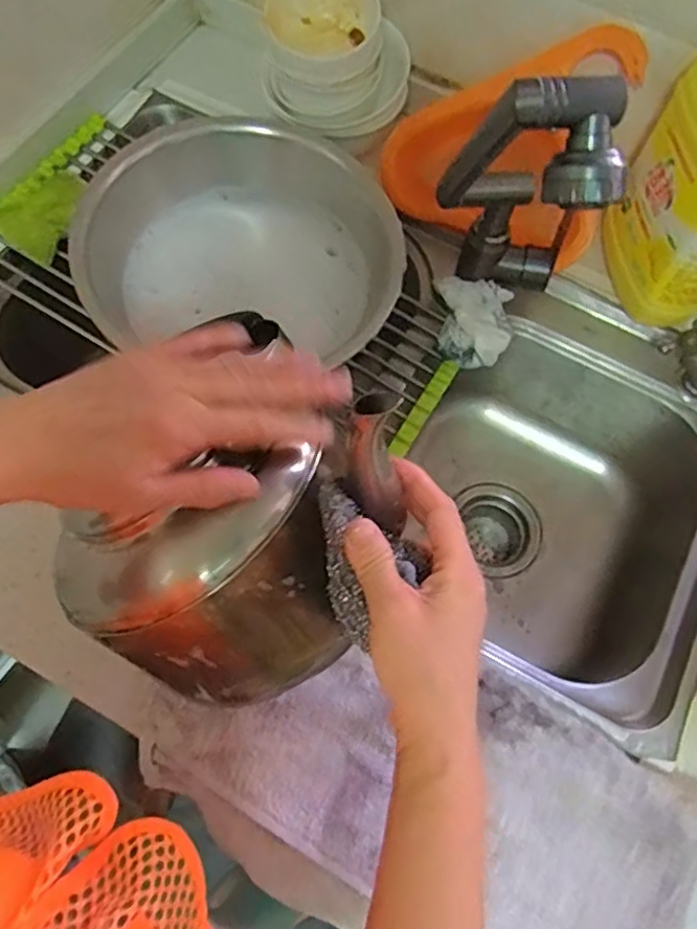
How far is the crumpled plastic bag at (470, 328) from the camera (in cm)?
64.2
